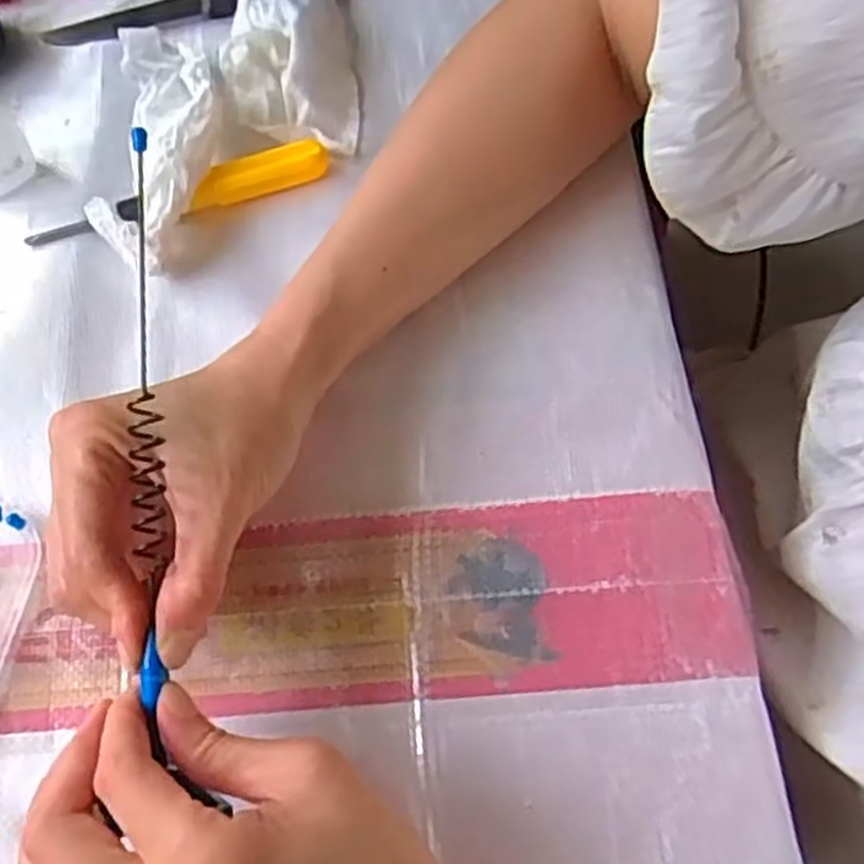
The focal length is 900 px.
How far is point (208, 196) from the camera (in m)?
0.41
